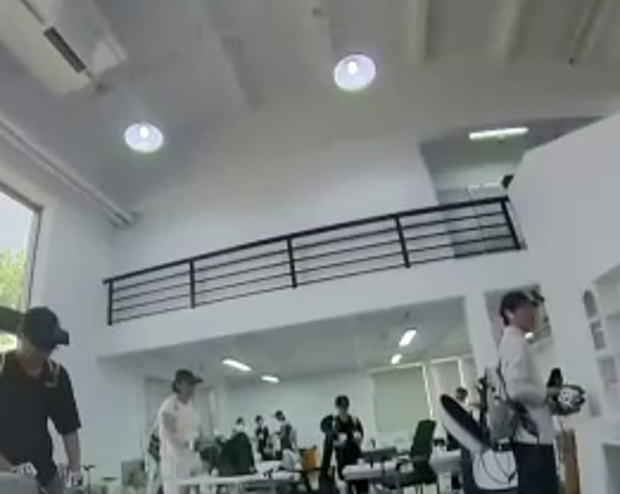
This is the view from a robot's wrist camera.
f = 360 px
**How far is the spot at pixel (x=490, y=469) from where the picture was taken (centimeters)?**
265.1 cm

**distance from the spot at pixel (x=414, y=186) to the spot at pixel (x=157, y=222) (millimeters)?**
3988 mm

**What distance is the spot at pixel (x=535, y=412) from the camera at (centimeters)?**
164.7 cm

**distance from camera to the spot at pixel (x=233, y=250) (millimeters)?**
5106 mm

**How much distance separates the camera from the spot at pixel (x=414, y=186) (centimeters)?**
504.2 cm

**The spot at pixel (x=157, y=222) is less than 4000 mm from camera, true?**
No

